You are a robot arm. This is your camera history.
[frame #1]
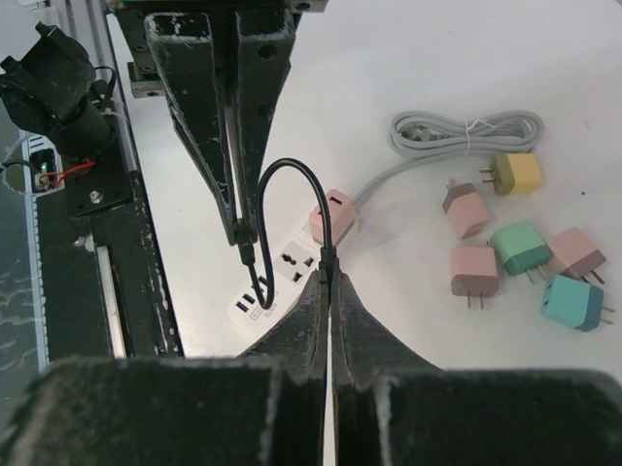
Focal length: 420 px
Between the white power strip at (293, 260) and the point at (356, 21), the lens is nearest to the white power strip at (293, 260).
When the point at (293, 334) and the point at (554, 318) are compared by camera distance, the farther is the point at (554, 318).
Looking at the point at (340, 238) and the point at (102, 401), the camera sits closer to the point at (102, 401).
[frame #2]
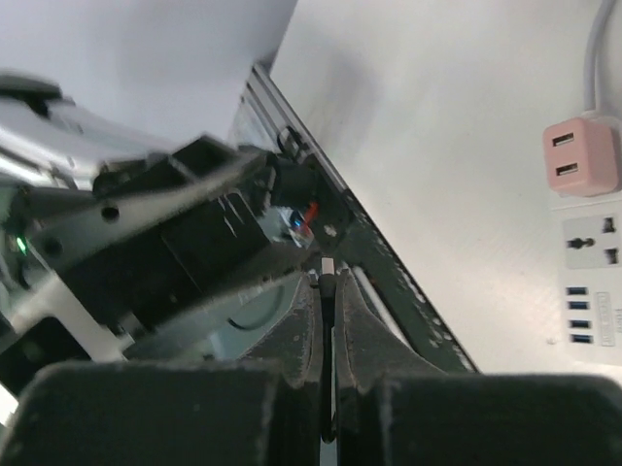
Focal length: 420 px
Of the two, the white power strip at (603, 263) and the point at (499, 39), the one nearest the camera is the white power strip at (603, 263).
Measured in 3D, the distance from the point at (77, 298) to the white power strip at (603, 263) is 306 mm.
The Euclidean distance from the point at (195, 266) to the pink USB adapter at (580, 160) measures 224 mm.
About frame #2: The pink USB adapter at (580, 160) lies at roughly 225 mm from the camera.
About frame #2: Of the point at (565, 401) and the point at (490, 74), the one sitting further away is the point at (490, 74).
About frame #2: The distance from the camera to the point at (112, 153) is 409 mm.
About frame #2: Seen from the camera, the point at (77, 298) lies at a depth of 218 mm.
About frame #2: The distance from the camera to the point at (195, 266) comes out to 236 mm.
